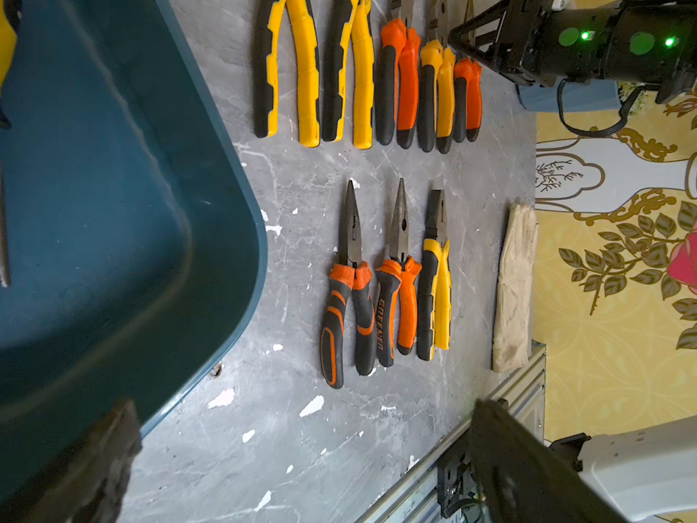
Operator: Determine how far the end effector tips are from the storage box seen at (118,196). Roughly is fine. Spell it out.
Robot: Fifteen centimetres
